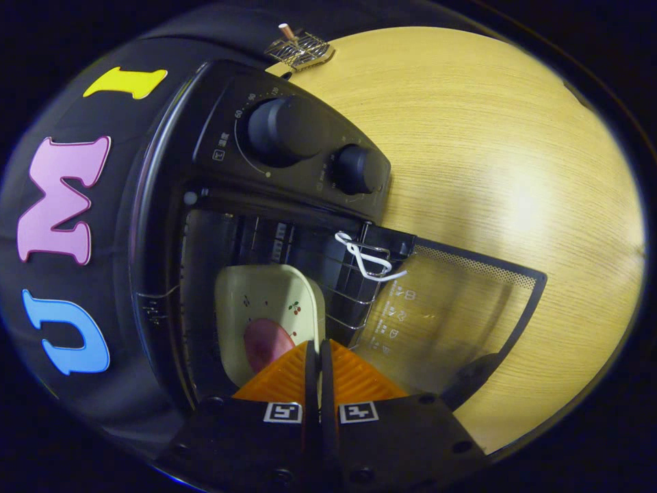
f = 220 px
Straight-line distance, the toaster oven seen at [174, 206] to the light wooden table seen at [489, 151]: 23.7 cm.
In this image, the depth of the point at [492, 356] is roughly 13.9 cm.
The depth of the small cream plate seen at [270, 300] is 17.7 cm.
